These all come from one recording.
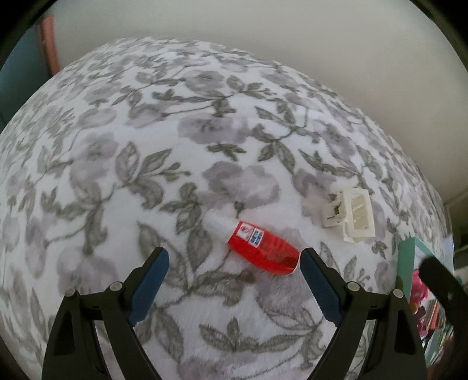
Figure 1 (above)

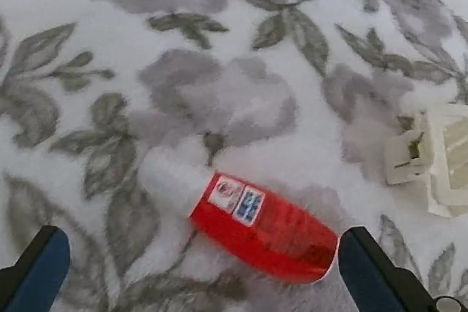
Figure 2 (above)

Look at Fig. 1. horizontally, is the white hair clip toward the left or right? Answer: Right
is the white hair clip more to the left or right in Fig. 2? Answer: Right
